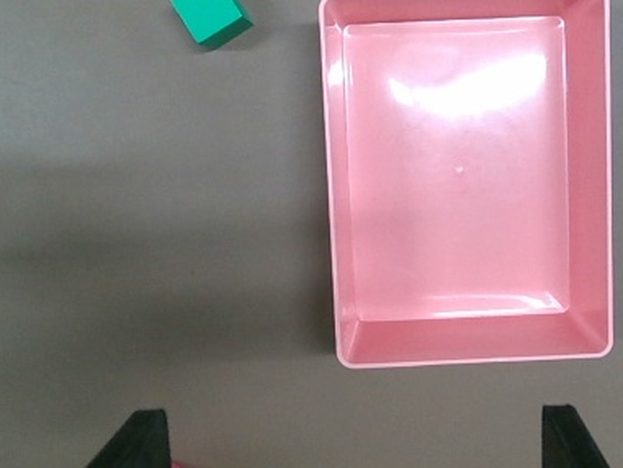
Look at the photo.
Q: How far does point (339, 100) lie from the point of view of this shot? Tell me briefly.
A: Its depth is about 0.597m.
Q: Is point (483, 223) more distant from the camera than 0.3m?
A: yes
Q: What distance separates point (61, 403) from the camera? Tell me briefly.
A: It's 0.715m away.
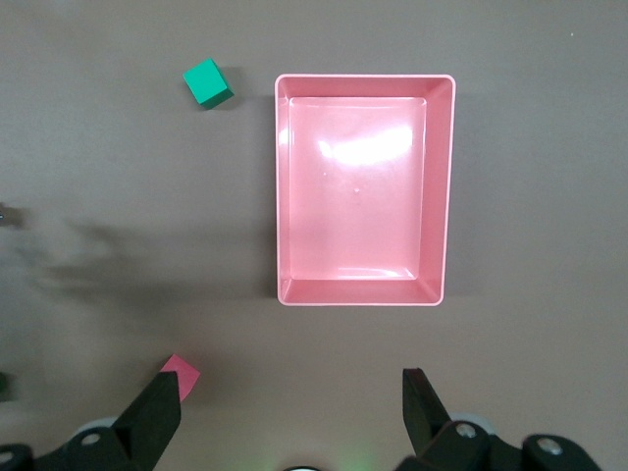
Q: How far does point (44, 98) lie from the point of view of this shot? Tell me briefly.
A: Its depth is about 0.601m.
Q: Is point (523, 432) more distant from the camera than 1.7m?
A: no
Q: What distance separates point (273, 425) from the camera? Tell me briefly.
A: It's 0.701m away.
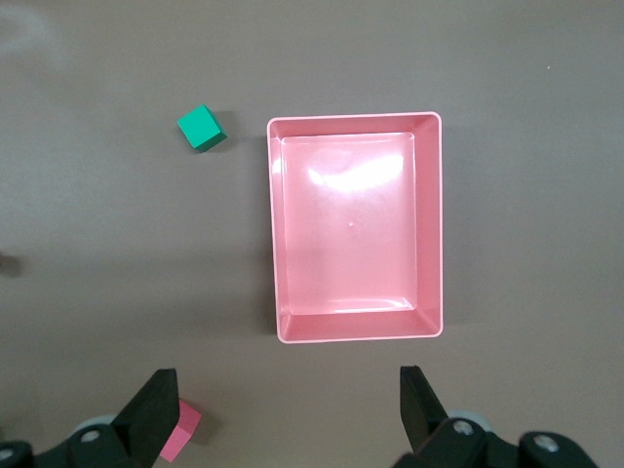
Q: How far does point (305, 318) lie from the point of view of this shot? Tell me briefly.
A: Its depth is about 0.630m.
Q: Is point (33, 146) more distant from the camera than 1m?
A: no
Q: What distance separates point (157, 213) from the camera? Tell me briefly.
A: It's 0.626m away.
